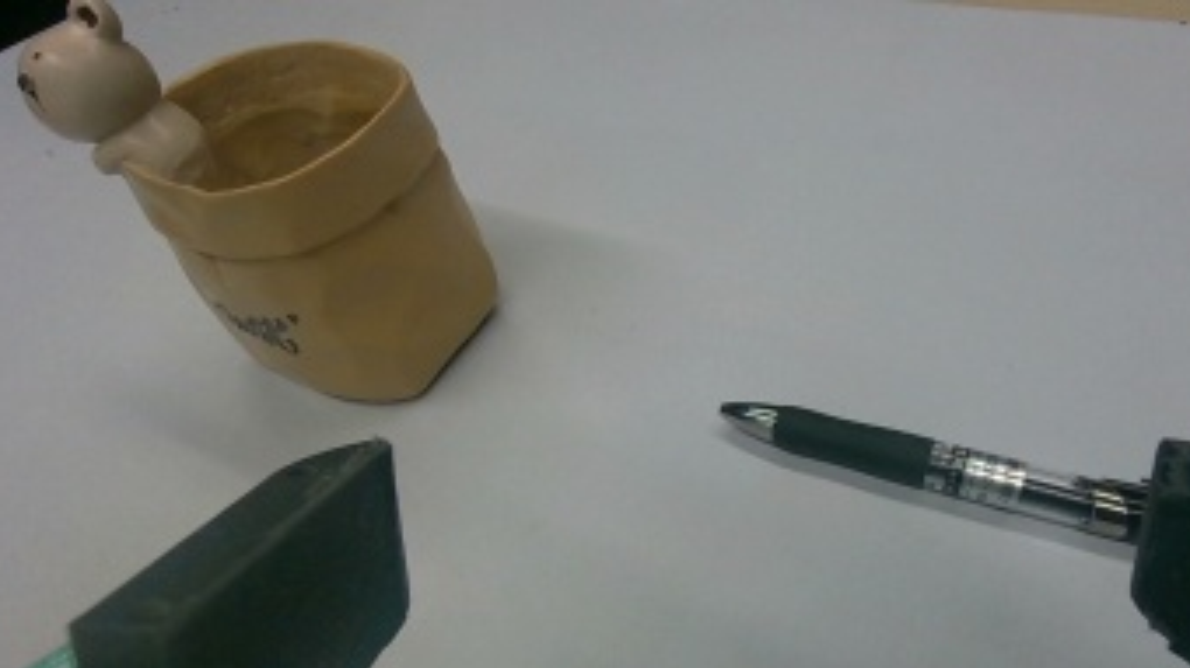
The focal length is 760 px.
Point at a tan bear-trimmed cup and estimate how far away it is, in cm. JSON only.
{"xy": [323, 236], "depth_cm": 17.8}
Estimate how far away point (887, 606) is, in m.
0.165
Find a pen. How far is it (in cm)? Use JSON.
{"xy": [1097, 505], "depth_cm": 16.4}
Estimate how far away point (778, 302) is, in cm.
23.0
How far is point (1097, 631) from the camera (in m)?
0.156
